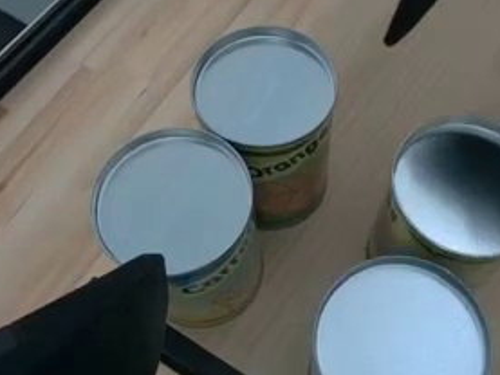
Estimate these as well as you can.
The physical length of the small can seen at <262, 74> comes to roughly 9.9 cm.
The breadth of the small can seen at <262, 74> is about 5.5 cm.
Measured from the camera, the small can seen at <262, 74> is 27.7 cm away.
